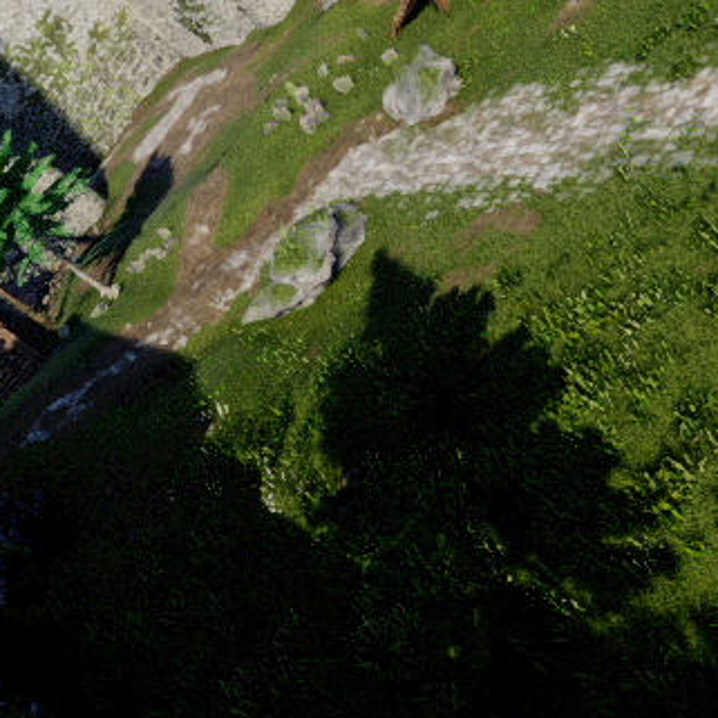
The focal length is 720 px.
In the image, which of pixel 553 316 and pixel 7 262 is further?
pixel 7 262

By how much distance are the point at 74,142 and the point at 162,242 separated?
86.0 feet

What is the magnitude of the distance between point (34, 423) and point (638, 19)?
780 inches

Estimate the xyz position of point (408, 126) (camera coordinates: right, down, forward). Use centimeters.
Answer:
(134, -683, 2080)

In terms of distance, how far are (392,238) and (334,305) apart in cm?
218

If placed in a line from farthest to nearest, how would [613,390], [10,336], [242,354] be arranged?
1. [10,336]
2. [242,354]
3. [613,390]

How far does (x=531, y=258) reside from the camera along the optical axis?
13771 millimetres

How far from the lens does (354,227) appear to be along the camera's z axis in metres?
18.9

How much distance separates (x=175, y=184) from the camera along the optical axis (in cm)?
3319

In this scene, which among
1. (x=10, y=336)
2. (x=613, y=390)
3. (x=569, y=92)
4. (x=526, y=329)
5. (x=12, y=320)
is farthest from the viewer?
(x=12, y=320)

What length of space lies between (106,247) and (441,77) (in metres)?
21.0

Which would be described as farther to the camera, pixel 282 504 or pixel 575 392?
pixel 282 504

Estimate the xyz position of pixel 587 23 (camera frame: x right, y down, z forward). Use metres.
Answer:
(5.27, -7.96, 17.20)

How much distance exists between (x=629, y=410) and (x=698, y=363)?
107 centimetres

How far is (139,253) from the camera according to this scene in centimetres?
2947

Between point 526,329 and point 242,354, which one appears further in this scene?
point 242,354

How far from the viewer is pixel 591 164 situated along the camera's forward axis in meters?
14.2

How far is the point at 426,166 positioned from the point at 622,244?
293 inches

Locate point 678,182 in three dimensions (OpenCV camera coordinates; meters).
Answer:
(5.21, -2.98, 12.44)

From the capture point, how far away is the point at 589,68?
633 inches

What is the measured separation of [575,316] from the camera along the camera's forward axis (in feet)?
39.9

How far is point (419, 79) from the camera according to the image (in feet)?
65.9

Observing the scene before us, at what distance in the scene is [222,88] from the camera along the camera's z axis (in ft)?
128
